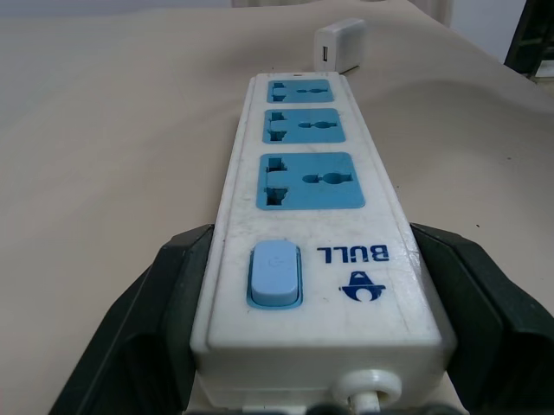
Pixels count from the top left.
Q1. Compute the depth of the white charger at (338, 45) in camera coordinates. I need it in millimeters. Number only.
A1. 247

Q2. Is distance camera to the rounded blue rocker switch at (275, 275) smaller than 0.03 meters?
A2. Nope.

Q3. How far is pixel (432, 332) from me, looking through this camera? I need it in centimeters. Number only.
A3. 6.7

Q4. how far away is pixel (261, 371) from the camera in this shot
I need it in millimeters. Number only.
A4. 72

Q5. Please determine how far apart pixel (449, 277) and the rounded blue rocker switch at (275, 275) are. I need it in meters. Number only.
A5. 0.037

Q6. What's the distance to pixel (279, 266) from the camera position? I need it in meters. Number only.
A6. 0.077

